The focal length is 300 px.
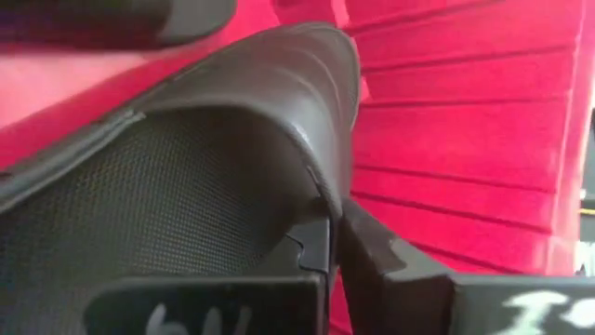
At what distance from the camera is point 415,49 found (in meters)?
0.210

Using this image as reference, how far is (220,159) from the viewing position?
0.408 ft

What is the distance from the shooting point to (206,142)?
0.118m

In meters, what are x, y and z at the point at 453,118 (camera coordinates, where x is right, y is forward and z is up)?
(0.115, 0.221, 0.035)

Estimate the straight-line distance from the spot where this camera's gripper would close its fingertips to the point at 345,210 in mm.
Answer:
17

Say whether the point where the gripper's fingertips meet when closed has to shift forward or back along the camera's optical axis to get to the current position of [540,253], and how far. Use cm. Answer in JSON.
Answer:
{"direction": "forward", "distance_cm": 4.6}

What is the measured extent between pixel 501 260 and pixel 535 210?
41 mm

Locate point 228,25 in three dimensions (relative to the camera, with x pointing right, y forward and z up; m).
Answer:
(-0.049, 0.218, 0.102)

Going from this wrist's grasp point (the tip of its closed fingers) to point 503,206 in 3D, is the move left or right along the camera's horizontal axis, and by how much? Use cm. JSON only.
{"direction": "right", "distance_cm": 11.4}

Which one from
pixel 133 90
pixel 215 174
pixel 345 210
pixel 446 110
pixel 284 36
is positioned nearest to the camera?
pixel 345 210

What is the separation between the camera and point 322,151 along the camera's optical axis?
9.6cm

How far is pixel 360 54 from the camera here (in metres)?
0.235

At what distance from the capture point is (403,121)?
244 mm

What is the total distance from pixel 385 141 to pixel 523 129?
0.308 feet

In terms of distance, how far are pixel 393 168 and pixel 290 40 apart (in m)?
0.135

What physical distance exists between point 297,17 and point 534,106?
0.179m

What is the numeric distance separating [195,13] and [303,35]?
2.86 inches

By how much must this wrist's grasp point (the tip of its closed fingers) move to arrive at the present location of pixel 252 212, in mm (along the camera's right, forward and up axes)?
(-31, 29, -2)

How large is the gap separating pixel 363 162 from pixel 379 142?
0.070 feet

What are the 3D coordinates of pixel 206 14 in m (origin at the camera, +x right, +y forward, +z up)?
(-0.056, 0.189, 0.095)

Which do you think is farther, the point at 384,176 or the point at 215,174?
the point at 384,176

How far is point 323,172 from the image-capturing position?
91 millimetres

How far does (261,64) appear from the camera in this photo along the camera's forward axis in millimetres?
117

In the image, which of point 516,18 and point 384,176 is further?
point 384,176

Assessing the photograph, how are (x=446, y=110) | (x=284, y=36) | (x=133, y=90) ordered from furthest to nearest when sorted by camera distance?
(x=446, y=110)
(x=133, y=90)
(x=284, y=36)

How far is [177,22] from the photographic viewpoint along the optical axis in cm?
17.3

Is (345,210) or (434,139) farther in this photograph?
(434,139)
